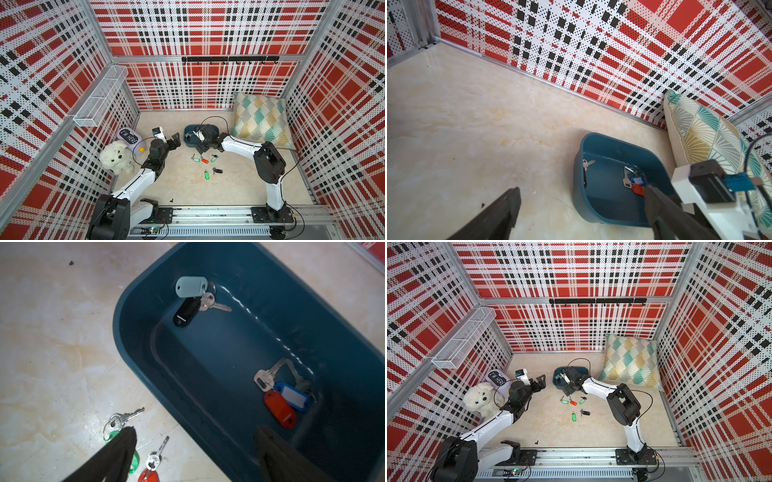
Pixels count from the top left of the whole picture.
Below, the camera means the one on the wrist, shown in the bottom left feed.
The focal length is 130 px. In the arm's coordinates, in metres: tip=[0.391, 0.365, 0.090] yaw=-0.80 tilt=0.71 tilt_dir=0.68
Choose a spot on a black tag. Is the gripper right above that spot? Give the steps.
Black tag: at (186, 313)
Going straight down, the gripper lands at: (194, 434)
Offset right in the image ≈ -0.008 m
Offset up in the image ≈ 0.125 m
Image right, in the arm's axes = (cos(yaw), sin(yaw)) = (cos(-0.80), sin(-0.80)) = (0.697, -0.717)
Image up, in the arm's axes = (-sin(yaw), cos(yaw)) = (0.717, 0.697)
Move = offset right · image right + offset up · image up = -0.008 · (0.697, -0.717) + 0.125 · (0.717, 0.697) = (0.084, 0.093) m
New position = tip + move = (0.391, 0.365) + (0.084, 0.093) = (0.475, 0.458) m
Distance to move = √(0.084² + 0.093²) = 0.125 m
Lined up (within 0.02 m)? 0.125 ≥ 0.02, so no
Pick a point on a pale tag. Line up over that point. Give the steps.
Pale tag: at (191, 286)
Going straight down, the gripper lands at: (194, 434)
Offset right in the image ≈ -0.002 m
Offset up in the image ≈ 0.148 m
Image right, in the arm's axes = (cos(yaw), sin(yaw)) = (cos(-0.80), sin(-0.80)) = (0.697, -0.717)
Image up, in the arm's axes = (-sin(yaw), cos(yaw)) = (0.717, 0.697)
Move = offset right · image right + offset up · image up = -0.002 · (0.697, -0.717) + 0.148 · (0.717, 0.697) = (0.105, 0.105) m
New position = tip + move = (0.391, 0.365) + (0.105, 0.105) = (0.496, 0.470) m
Distance to move = √(0.105² + 0.105²) = 0.148 m
Lined up to begin with (within 0.02 m)? 0.148 ≥ 0.02, so no
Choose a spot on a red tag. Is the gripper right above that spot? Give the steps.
Red tag: at (280, 408)
Going straight down, the gripper lands at: (194, 434)
Offset right in the image ≈ 0.111 m
Offset up in the image ≈ 0.012 m
Image right, in the arm's axes = (cos(yaw), sin(yaw)) = (cos(-0.80), sin(-0.80)) = (0.697, -0.717)
Image up, in the arm's axes = (-sin(yaw), cos(yaw)) = (0.717, 0.697)
Move = offset right · image right + offset up · image up = 0.111 · (0.697, -0.717) + 0.012 · (0.717, 0.697) = (0.086, -0.071) m
New position = tip + move = (0.391, 0.365) + (0.086, -0.071) = (0.477, 0.294) m
Distance to move = √(0.086² + (-0.071)²) = 0.112 m
Lined up (within 0.02 m)? 0.112 ≥ 0.02, so no
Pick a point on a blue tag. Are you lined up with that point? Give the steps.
Blue tag: at (293, 395)
Going straight down, the gripper lands at: (194, 434)
Offset right in the image ≈ 0.132 m
Offset up in the image ≈ 0.027 m
Image right, in the arm's axes = (cos(yaw), sin(yaw)) = (cos(-0.80), sin(-0.80)) = (0.697, -0.717)
Image up, in the arm's axes = (-sin(yaw), cos(yaw)) = (0.717, 0.697)
Move = offset right · image right + offset up · image up = 0.132 · (0.697, -0.717) + 0.027 · (0.717, 0.697) = (0.111, -0.076) m
New position = tip + move = (0.391, 0.365) + (0.111, -0.076) = (0.502, 0.289) m
Distance to move = √(0.111² + (-0.076)²) = 0.135 m
Lined up (within 0.02 m)? 0.135 ≥ 0.02, so no
